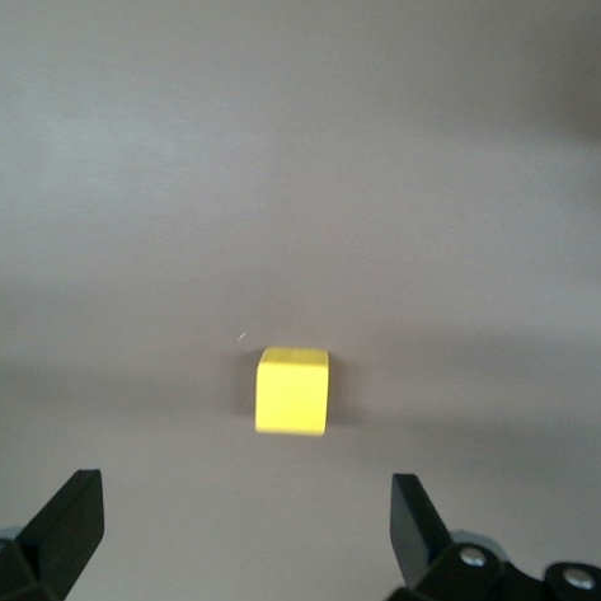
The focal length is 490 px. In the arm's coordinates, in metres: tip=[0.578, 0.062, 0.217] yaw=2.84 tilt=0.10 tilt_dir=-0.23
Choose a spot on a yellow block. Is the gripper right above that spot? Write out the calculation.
Yellow block: pixel (294, 375)
Spot straight below the gripper: (292, 357)
Error right in the image ≈ 0.003 m
Error up in the image ≈ -0.009 m
Image right, in the arm's axes = (cos(yaw), sin(yaw)) = (cos(2.84), sin(2.84)) = (-0.955, 0.297)
Image up, in the arm's axes = (-sin(yaw), cos(yaw)) = (-0.297, -0.955)
Move = error right * image right + error up * image up = 0.003 * (-0.955, 0.297) + (-0.009) * (-0.297, -0.955) = (0.000, 0.009) m
Target = tip + move = (0.578, 0.062) + (0.000, 0.009) = (0.578, 0.071) m
Distance to move = sqrt(0.000^2 + 0.009^2) = 0.009 m
Lined up (within 0.02 m)? 0.009 < 0.02, so yes
